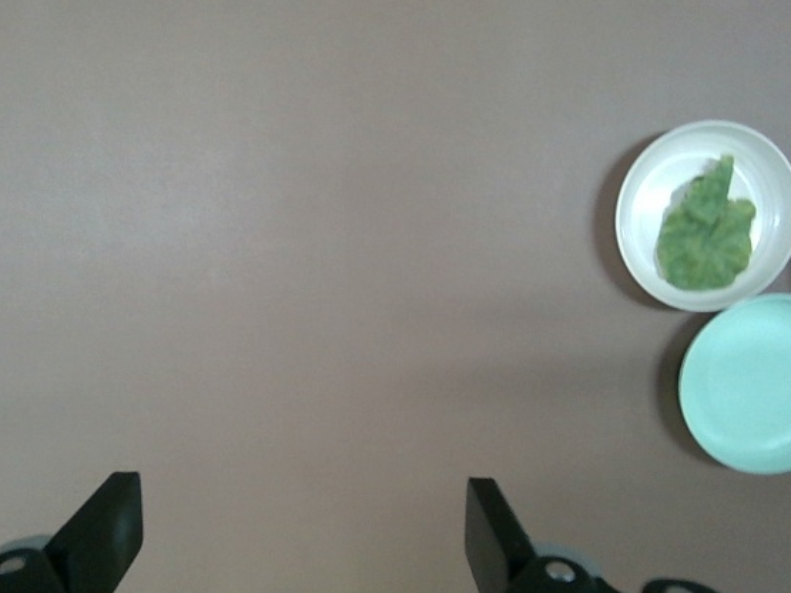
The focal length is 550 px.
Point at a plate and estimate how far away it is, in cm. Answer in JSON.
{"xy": [681, 154], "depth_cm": 58.3}
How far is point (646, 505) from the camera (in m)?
0.631
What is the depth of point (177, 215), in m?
0.599
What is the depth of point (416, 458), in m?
0.624
